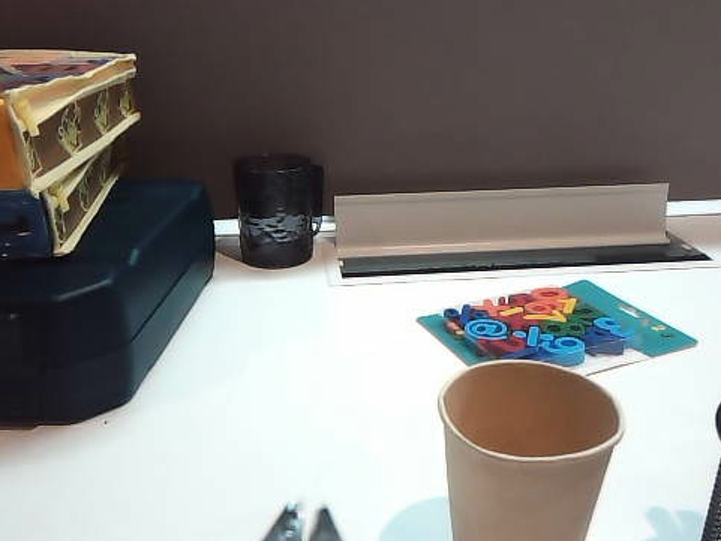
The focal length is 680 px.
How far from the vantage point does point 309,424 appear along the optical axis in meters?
0.431

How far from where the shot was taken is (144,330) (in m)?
0.463

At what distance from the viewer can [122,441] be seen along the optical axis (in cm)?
41.9

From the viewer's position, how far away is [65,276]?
1.408 feet

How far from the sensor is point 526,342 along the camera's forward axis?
50.1cm

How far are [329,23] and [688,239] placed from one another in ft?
1.457

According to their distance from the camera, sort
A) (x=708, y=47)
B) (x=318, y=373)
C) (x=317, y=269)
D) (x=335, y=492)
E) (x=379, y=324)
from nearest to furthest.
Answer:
(x=335, y=492)
(x=318, y=373)
(x=379, y=324)
(x=317, y=269)
(x=708, y=47)

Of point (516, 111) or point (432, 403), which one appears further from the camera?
point (516, 111)

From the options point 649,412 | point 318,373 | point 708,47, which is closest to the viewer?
point 649,412

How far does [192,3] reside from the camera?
0.644 metres

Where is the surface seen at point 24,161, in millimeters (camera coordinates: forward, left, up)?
(403, 196, 64)

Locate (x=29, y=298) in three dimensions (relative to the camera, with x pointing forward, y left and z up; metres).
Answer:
(0.403, 0.194, -0.017)

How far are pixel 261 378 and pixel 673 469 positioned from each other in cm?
26.8

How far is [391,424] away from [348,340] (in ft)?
0.376

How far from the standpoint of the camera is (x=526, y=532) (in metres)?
0.269

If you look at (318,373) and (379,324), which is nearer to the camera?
(318,373)

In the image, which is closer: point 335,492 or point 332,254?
point 335,492

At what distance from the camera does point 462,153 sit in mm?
734

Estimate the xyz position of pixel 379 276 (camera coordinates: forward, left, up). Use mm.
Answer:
(650, -19, -6)

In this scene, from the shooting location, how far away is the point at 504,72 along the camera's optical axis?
0.703 metres

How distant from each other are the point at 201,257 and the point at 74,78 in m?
0.189

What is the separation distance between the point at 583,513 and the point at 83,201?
410mm

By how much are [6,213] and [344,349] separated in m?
0.246
